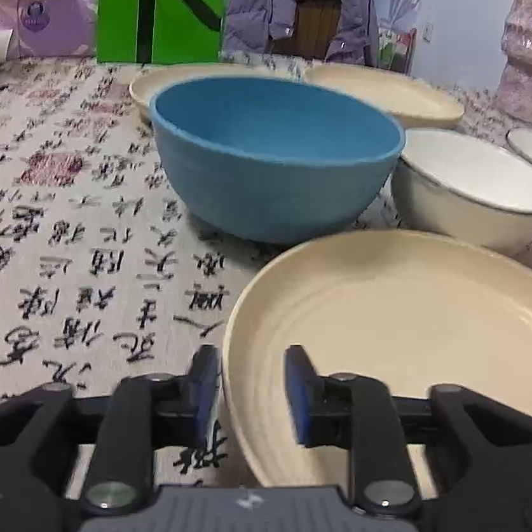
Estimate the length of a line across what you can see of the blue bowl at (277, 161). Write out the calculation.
Physical size ≈ 12.2 cm
Edge pixels: (155, 141), (385, 179)
Size in pixels = √((385 - 155)² + (179 - 141)²) = 233 px
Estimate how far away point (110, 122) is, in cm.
42.7
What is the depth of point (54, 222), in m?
0.277
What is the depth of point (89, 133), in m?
0.402
